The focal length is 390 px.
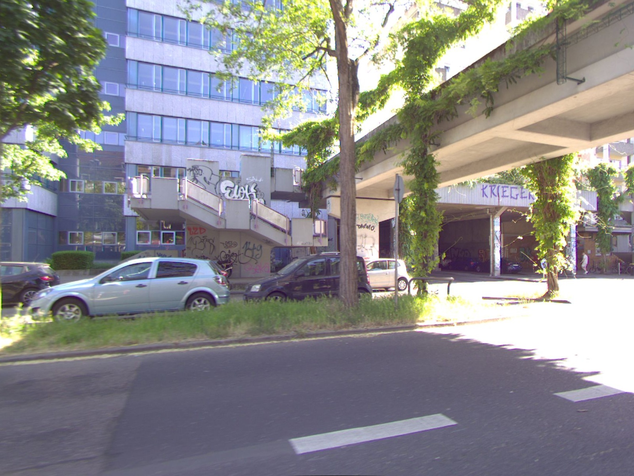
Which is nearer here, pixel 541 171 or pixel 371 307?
pixel 371 307

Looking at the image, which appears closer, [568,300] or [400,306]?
[400,306]

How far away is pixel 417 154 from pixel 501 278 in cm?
1452

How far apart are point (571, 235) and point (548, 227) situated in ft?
68.7

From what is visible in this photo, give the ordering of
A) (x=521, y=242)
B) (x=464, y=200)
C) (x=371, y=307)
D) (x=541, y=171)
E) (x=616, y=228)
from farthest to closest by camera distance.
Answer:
(x=521, y=242)
(x=616, y=228)
(x=464, y=200)
(x=541, y=171)
(x=371, y=307)

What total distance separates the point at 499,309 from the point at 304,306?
4.85 metres

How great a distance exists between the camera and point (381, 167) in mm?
15683

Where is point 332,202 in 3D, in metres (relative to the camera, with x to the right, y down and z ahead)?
(0.88, -1.86, 21.50)

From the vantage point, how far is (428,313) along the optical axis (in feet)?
27.7

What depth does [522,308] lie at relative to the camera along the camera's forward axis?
9750mm

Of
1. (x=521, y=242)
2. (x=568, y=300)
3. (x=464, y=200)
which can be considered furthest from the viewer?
(x=521, y=242)

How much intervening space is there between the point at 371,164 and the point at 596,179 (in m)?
25.1

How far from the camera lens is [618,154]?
42608mm

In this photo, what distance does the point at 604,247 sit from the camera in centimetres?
3054

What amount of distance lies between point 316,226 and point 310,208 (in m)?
3.39

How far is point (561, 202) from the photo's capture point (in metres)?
13.2

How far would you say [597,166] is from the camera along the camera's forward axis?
30.4m

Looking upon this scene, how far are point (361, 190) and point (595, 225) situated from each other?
21886mm

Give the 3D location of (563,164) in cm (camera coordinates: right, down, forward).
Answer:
(854, -243, 1305)

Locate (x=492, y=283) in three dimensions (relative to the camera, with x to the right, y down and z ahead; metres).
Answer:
(8.82, 2.22, 19.09)

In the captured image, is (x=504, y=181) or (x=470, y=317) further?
(x=504, y=181)

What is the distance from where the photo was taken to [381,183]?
21.8 m

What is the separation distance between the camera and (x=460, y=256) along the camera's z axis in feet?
128
